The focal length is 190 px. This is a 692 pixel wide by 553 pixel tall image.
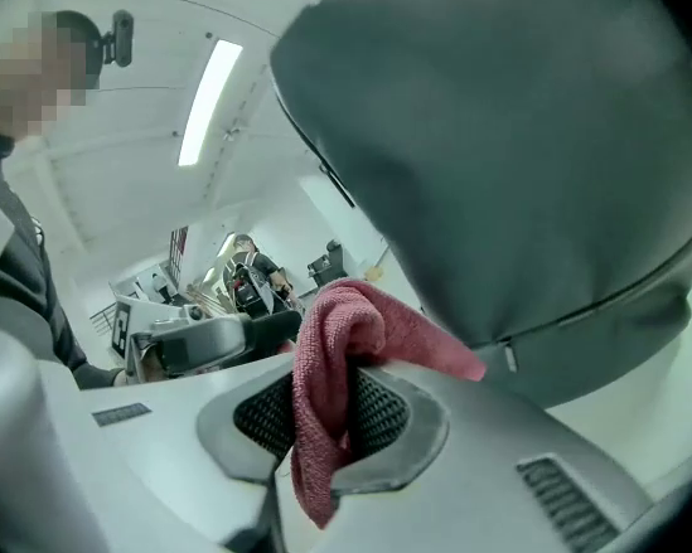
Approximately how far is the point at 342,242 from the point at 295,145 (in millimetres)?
2098

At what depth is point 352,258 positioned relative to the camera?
355.1cm

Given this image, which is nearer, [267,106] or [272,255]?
[267,106]

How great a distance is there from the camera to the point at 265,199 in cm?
365.8

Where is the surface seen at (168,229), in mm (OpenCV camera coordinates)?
(-2681, -658, 2133)

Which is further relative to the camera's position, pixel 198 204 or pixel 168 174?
pixel 198 204

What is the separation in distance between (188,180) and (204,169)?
28.9cm

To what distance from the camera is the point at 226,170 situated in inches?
82.88

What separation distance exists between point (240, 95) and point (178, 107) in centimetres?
69.8

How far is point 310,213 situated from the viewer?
3453 millimetres

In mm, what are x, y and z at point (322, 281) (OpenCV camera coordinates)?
(-475, 104, 3784)

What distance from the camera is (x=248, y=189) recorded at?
11.150 feet

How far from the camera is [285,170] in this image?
320.7 centimetres

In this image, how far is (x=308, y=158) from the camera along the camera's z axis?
374.2cm

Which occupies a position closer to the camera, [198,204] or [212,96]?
[212,96]

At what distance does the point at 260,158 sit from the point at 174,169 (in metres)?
1.477

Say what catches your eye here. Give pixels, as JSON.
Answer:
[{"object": "backpack", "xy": [495, 126]}, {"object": "cloth", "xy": [348, 321]}]

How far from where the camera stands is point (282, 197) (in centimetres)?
348.6
